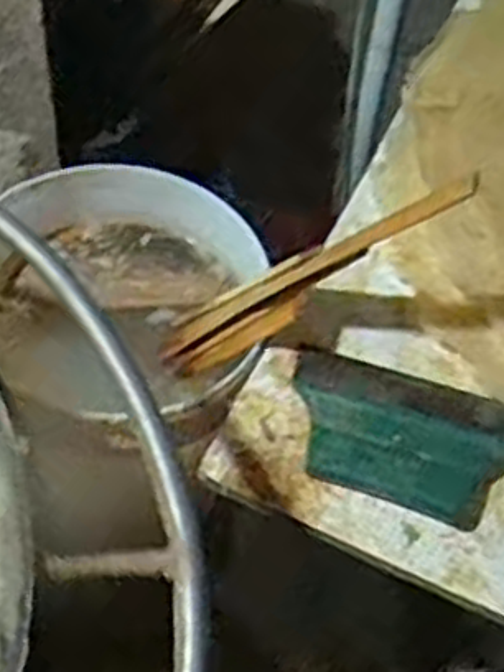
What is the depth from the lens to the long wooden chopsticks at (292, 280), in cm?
83.9
